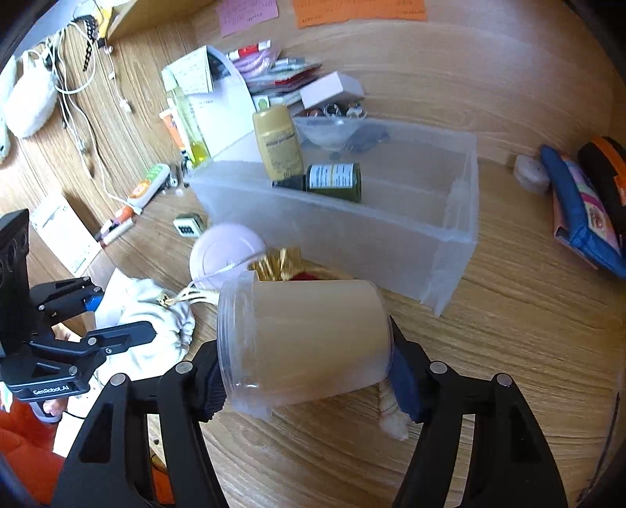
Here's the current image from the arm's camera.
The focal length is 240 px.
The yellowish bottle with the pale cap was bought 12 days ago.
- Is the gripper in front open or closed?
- Open, around a container
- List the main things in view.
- Plastic bin, bottles, round container, white cables, cloth, pouches, paper notes, grippers
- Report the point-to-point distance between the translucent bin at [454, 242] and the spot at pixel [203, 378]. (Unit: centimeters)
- 12 centimetres
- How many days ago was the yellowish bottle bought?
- 12 days
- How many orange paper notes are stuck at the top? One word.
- One
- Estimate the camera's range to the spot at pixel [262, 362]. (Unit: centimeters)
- Close to 7 centimetres.
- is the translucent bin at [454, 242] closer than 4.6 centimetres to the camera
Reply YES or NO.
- NO
